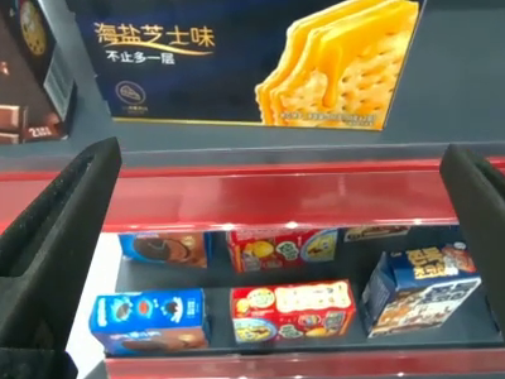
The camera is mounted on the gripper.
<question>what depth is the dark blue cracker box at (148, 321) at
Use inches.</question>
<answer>It's roughly 18.7 in from the lens.</answer>
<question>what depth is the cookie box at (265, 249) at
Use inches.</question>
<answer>It's roughly 22.0 in from the lens.</answer>
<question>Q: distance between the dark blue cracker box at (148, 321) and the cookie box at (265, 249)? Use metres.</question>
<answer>It's about 0.176 m.</answer>
